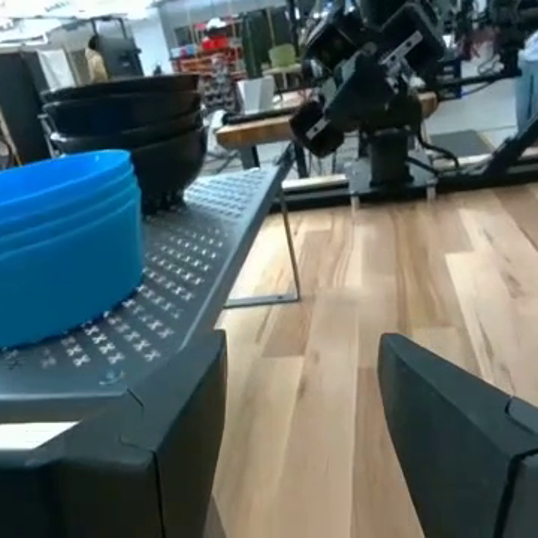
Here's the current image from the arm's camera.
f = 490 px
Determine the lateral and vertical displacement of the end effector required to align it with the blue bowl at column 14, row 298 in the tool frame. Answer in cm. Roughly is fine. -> Shift 11 cm left and 2 cm down.
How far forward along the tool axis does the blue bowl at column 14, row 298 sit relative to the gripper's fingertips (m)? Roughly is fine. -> Looks like 0.09 m.
